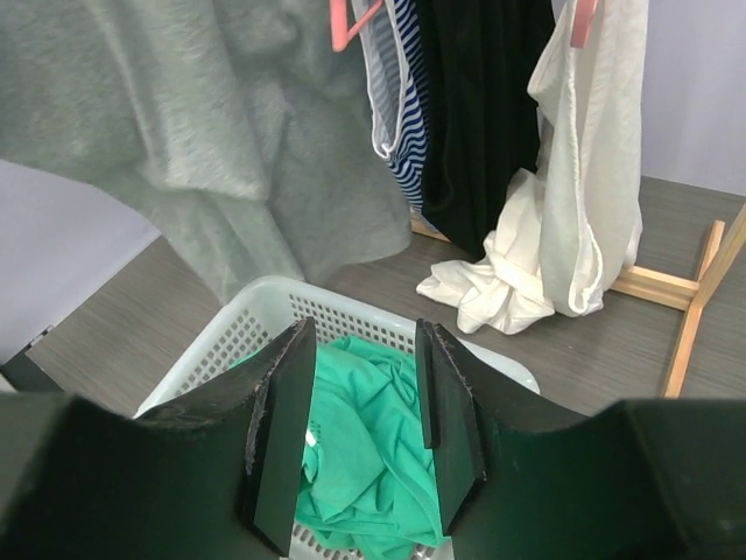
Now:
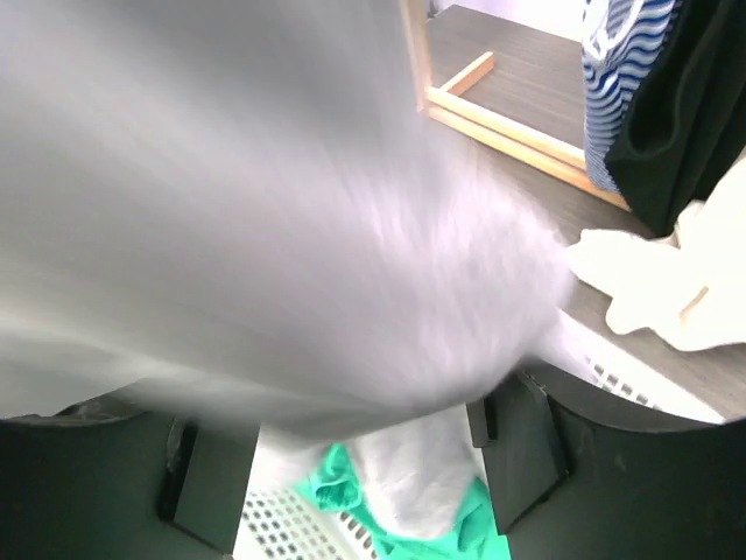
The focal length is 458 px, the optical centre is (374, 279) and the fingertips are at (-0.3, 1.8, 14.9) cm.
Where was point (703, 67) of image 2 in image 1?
[455, 151]
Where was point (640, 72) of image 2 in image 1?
[421, 158]
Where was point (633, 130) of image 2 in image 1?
[427, 193]
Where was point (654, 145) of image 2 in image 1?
[443, 200]
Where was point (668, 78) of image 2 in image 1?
[437, 160]
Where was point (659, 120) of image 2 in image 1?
[439, 185]
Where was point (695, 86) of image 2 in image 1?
[455, 162]
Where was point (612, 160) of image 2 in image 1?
[426, 213]
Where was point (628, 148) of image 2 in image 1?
[428, 204]
